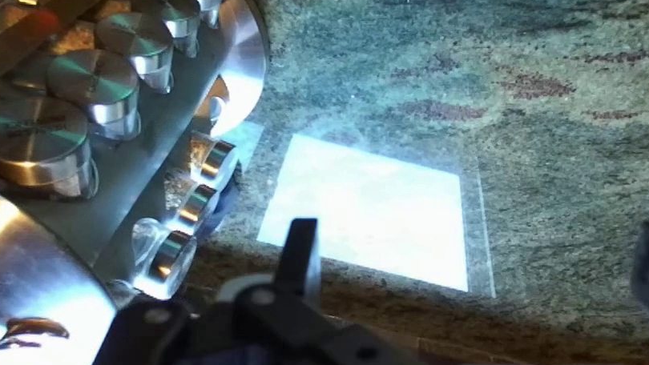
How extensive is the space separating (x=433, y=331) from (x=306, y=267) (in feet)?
2.17

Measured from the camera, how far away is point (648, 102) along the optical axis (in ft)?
1.72

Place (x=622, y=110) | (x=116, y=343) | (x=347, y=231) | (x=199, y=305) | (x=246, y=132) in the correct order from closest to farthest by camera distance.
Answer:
1. (x=116, y=343)
2. (x=622, y=110)
3. (x=246, y=132)
4. (x=347, y=231)
5. (x=199, y=305)

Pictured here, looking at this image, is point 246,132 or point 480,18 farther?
point 246,132

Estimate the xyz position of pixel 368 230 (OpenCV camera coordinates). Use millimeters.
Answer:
(50, 55, 666)

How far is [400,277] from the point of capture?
70.3 centimetres

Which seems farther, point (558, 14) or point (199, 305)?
point (199, 305)

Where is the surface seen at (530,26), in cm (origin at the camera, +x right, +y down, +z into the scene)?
(18.0, -13.6, 50.1)

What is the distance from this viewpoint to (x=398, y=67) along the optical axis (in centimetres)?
54.3

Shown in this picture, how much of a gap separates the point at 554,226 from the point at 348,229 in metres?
0.23

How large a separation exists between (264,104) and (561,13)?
28.8 centimetres

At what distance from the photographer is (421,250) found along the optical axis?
67.3cm

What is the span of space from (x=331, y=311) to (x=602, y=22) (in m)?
0.46

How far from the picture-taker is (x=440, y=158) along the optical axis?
0.59m

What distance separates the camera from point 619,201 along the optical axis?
59.3 centimetres

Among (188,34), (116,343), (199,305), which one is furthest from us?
(199,305)

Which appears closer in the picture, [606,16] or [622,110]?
[606,16]

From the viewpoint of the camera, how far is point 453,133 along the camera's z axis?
57.5cm

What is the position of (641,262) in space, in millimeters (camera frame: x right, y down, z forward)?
(85, 22, 152)

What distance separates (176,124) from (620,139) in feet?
1.35

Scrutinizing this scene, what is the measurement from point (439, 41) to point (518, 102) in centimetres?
9.8

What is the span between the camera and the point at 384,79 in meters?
0.55

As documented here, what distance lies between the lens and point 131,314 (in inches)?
4.30
